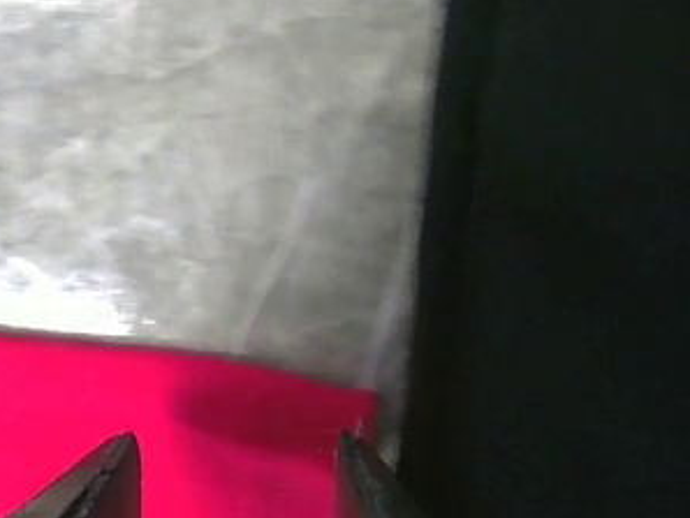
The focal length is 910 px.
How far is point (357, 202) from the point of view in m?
0.15

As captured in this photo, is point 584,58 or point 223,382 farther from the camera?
point 223,382

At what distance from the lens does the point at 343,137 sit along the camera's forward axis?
0.474ft

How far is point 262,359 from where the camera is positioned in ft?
0.51

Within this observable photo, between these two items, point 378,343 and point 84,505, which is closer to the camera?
point 84,505

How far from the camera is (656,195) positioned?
0.12m

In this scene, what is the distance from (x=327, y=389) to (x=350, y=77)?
5.3cm

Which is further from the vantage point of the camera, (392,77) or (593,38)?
(392,77)

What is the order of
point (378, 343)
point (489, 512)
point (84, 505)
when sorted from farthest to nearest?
point (378, 343) > point (489, 512) > point (84, 505)

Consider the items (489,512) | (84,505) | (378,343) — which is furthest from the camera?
(378,343)

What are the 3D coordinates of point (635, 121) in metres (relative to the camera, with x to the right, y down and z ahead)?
(0.037, -0.017, 0.122)

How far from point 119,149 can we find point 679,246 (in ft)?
0.28

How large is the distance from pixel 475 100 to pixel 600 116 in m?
0.02

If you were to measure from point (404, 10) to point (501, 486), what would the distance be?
0.07m

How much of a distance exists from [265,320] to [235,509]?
0.04 meters

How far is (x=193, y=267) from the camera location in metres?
0.15

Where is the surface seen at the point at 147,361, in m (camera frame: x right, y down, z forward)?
(-0.035, 0.018, 0.157)

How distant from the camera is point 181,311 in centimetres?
15.4

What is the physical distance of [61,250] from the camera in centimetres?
15.1

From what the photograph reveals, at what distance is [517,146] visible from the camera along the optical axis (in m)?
0.12

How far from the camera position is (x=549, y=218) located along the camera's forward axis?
126 millimetres

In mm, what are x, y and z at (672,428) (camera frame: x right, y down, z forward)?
(47, 24, 132)

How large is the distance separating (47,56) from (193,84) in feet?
0.08
